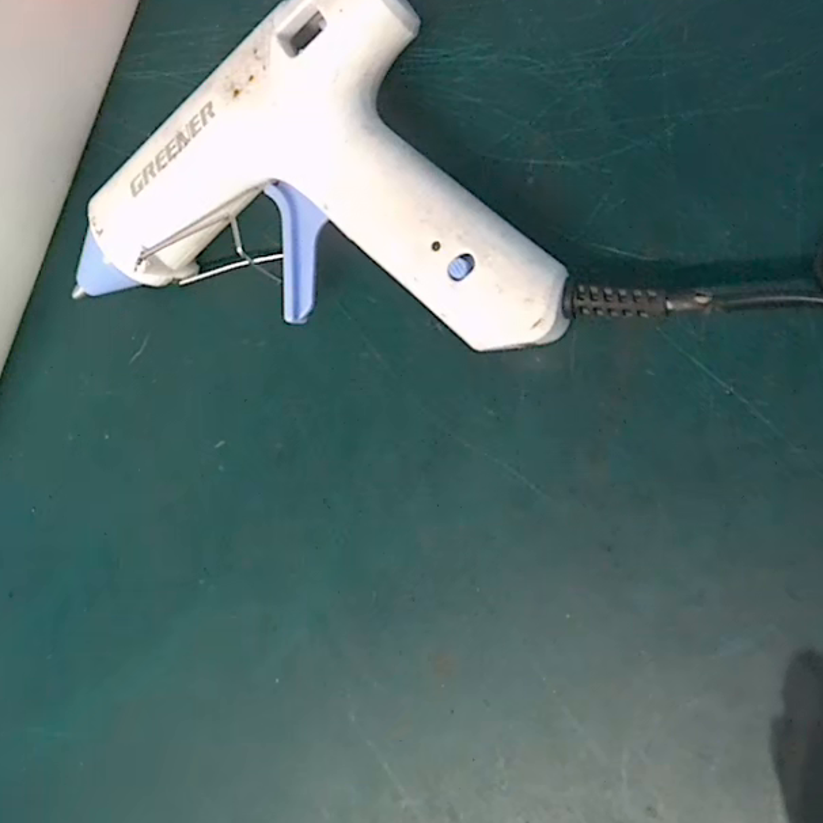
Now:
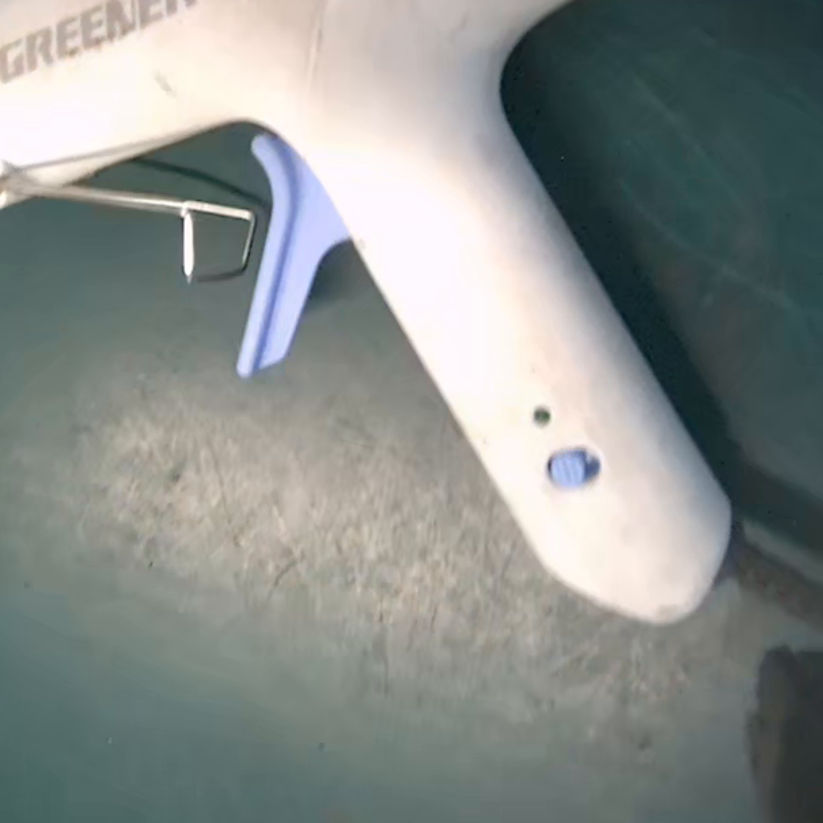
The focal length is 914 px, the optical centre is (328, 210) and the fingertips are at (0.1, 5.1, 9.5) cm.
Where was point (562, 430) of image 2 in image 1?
[448, 248]
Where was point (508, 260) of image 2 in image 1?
[392, 173]
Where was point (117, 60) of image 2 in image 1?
[186, 157]
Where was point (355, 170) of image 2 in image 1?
[309, 165]
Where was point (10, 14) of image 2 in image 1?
[132, 167]
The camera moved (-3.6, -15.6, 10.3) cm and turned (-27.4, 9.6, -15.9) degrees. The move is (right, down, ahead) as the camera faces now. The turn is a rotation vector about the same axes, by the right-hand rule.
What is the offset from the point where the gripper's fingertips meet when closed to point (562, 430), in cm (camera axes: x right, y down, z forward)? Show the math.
Match in image 1: (448, 248)
Lens distortion: small
Corrected for the turn = (448, 248) rotated by (27.4, -9.6, 15.9) degrees = (346, -196)
Shift in y = -196 - 430 = -626 px
Pixels from centre = -196 - 210 = -406 px
Depth = (focal length * move down - pixels from centre * move ahead) / shift = (914 * (-15.6) - (-406) * 10.3) / (-626) = (-14258.4 - (-4181.8)) / (-626) = -10076.6 / (-626) = 16.1 cm
Right of the camera ~ 4.1 cm
Down from the camera ~ 3.6 cm
From the fingertips = (right, down, depth) - fingertips = (4.1, 3.6, 16.1) - (0.1, 5.1, 9.5) = (4.0, -1.5, 6.6) cm
Is that point where the fingertips would close? no
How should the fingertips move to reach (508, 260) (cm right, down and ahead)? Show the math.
Match in image 1: (392, 173)
Lens distortion: small
Corrected for the turn = (392, 173) rotated by (27.4, -9.6, 15.9) degrees = (312, -306)
Shift in y = -306 - 260 = -566 px
Pixels from centre = -306 - 210 = -516 px
Depth = (focal length * move down - pixels from centre * move ahead) / shift = (914 * (-15.6) - (-516) * 10.3) / (-566) = (-14258.4 - (-5314.8)) / (-566) = -8943.6 / (-566) = 15.8 cm
Right of the camera = (x - centre x) * depth / focal length = (508 - 328) * 15.8 / 914 = 3.1 cm
Down from the camera = (y - centre y) * depth / focal length = (260 - 210) * 15.8 / 914 = 0.9 cm
From the fingertips = (right, down, depth) - fingertips = (3.1, 0.9, 15.8) - (0.1, 5.1, 9.5) = (3.0, -4.2, 6.3) cm
Is that point where the fingertips would close? no
